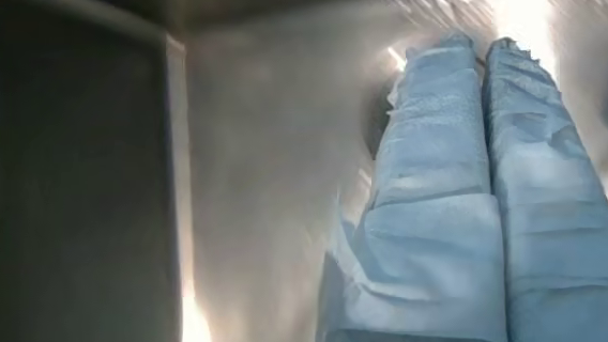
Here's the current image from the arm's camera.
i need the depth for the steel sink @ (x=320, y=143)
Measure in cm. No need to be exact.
about 58 cm
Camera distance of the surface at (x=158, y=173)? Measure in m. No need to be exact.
about 0.60 m
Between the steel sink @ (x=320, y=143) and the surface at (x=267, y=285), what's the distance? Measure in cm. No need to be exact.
about 12 cm
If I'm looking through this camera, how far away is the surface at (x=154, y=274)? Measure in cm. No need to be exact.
about 59 cm
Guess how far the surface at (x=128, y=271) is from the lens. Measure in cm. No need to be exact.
about 56 cm
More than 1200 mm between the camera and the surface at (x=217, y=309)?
no
